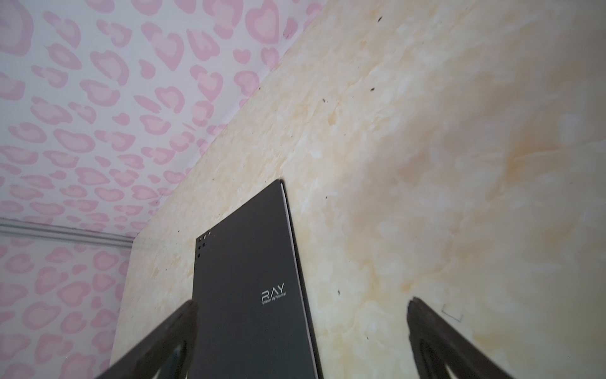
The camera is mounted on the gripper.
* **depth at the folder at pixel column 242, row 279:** 12.7 inches
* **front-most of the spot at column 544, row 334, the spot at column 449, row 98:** The spot at column 544, row 334
